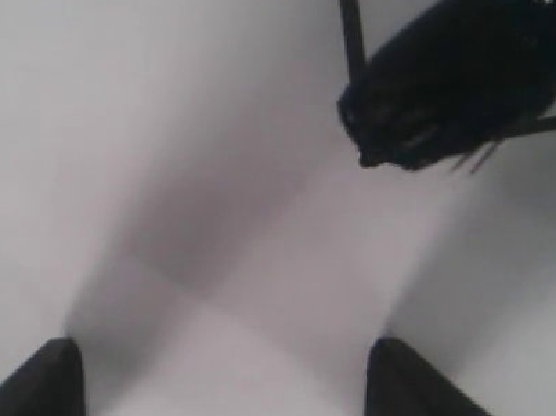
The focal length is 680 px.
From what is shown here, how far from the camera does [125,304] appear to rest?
0.116 m

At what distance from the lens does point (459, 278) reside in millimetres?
119

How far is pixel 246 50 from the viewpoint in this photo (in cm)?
10.9

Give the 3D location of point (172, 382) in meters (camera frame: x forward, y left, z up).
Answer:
(0.119, 0.019, -0.031)

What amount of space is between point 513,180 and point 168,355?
65mm

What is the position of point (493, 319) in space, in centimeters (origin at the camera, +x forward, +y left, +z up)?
(12.1, -3.7, -1.9)

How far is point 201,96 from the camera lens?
110 millimetres

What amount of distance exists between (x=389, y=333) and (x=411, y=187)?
26mm

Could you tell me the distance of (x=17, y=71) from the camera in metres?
0.107

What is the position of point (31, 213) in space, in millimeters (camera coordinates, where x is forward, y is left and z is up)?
(112, 42, -1)

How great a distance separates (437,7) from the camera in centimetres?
10.8

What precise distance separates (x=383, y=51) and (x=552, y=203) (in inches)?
1.51

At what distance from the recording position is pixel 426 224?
0.117 m

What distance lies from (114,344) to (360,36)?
0.218 feet

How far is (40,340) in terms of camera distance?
11.6 centimetres

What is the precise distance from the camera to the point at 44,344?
111mm
